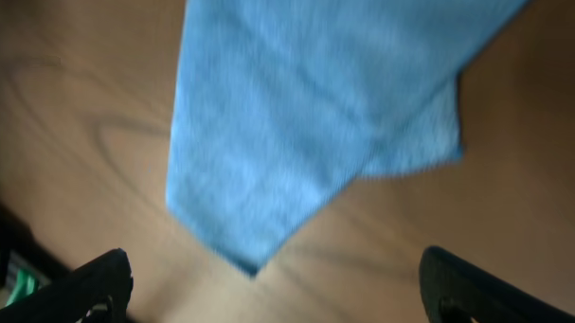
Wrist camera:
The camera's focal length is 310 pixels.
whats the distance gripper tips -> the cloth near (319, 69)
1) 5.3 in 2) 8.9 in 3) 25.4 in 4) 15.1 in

1

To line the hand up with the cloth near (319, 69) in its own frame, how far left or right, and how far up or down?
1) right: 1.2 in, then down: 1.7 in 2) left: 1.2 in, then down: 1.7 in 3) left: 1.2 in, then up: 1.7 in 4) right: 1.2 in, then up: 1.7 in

4

